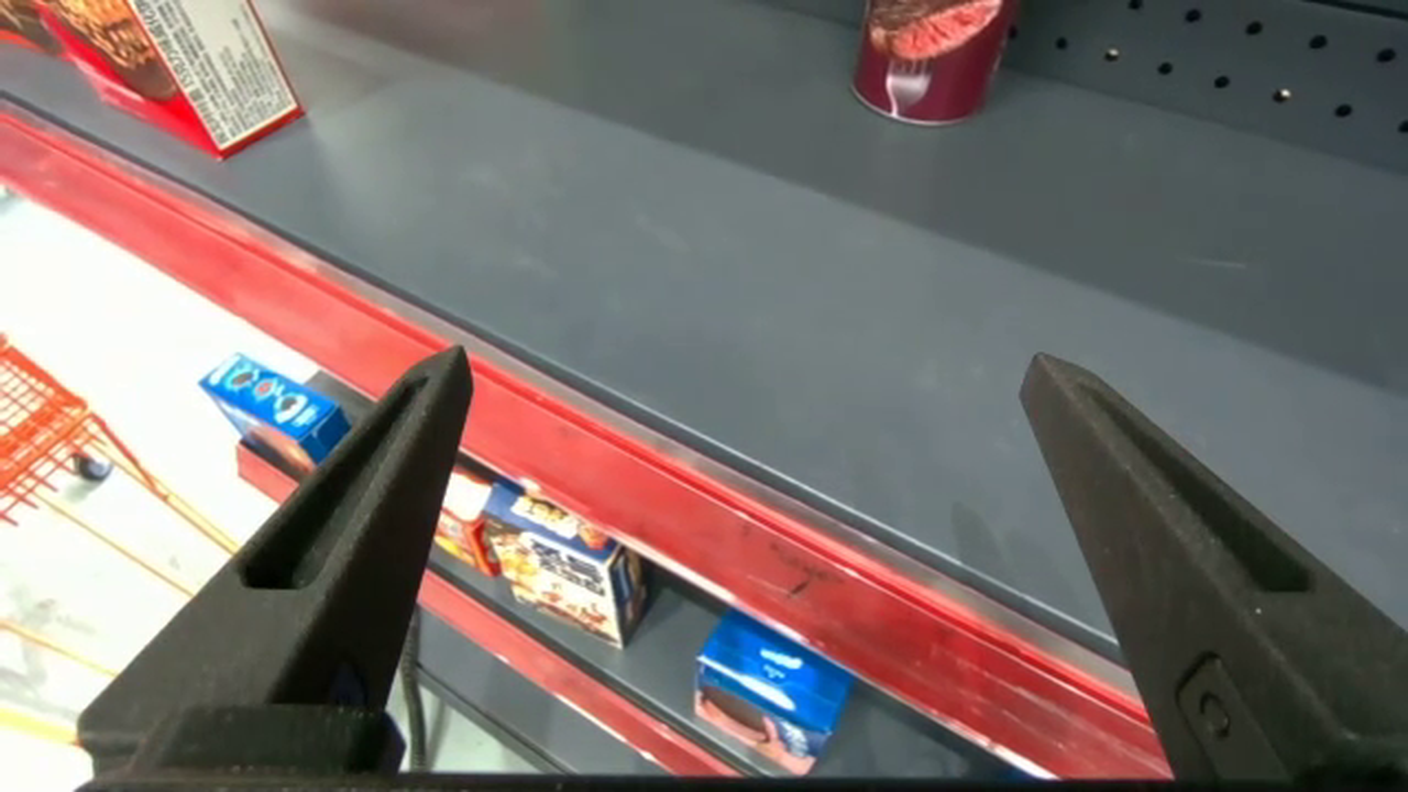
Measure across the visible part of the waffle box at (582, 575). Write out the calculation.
True span ≈ 14.5 cm
Endpoints: (487, 528), (644, 607)
Span in pixels = √((644 - 487)² + (607 - 528)²) = 176 px
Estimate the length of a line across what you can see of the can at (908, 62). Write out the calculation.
True span ≈ 6.8 cm
Endpoints: (859, 62), (997, 62)
Span in pixels = 997 - 859 = 138 px
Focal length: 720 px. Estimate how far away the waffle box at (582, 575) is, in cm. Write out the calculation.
Distance = focal length × true span / span in pixels = 720 × 14.5 / 176 = 59.3 cm
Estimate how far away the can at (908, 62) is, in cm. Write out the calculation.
Distance = focal length × true span / span in pixels = 720 × 6.8 / 138 = 35.5 cm
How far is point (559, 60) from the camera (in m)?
0.41
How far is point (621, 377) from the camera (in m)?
0.27
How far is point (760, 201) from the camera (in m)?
0.34
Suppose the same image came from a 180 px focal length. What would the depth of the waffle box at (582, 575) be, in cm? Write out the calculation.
Distance = focal length × true span / span in pixels = 180 × 14.5 / 176 = 14.8 cm
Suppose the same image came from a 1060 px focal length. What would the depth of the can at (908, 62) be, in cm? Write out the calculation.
Distance = focal length × true span / span in pixels = 1060 × 6.8 / 138 = 52.2 cm
